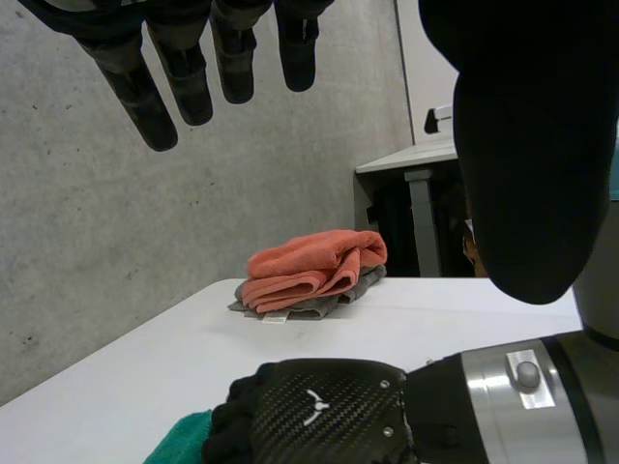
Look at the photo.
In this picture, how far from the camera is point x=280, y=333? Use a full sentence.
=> Relative to the camera, point x=280, y=333 sits at a depth of 24.3 inches.
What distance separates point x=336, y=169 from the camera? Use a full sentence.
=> The distance from the camera to point x=336, y=169 is 63.7 inches.
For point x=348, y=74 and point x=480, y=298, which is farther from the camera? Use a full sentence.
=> Comparing how far point x=348, y=74 and point x=480, y=298 are from the camera, the farther is point x=348, y=74.
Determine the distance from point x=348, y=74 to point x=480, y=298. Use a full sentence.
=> A straight line from point x=348, y=74 to point x=480, y=298 would be 56.0 inches long.
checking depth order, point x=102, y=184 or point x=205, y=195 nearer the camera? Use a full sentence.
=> Between point x=102, y=184 and point x=205, y=195, the one more in the foreground is point x=102, y=184.
